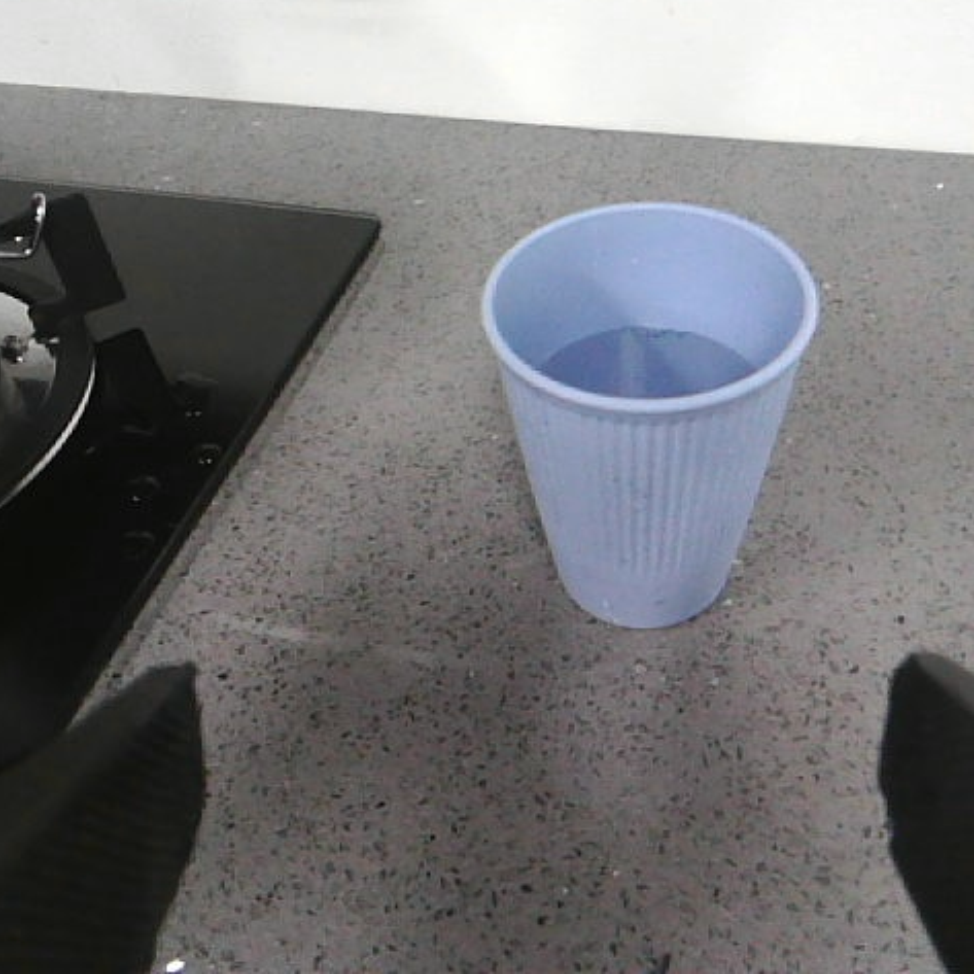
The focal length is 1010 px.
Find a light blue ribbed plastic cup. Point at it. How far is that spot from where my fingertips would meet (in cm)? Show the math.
Where the fingertips would meet: pixel (561, 731), depth ≈ 11.7 cm
Light blue ribbed plastic cup: pixel (651, 326), depth ≈ 28.5 cm
Ahead = object depth - fingertip depth = 28.5 - 11.7 = 16.8 cm
Right of the fingertips ≈ 2.7 cm
Down from the fingertips ≈ -6.9 cm
Distance = √(ahead² + right² + down²) = √(16.8² + 2.7² + (-6.9)²) = 18.4 cm
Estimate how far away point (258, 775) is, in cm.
28.4
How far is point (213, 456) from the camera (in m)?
0.361
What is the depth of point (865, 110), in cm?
48.3
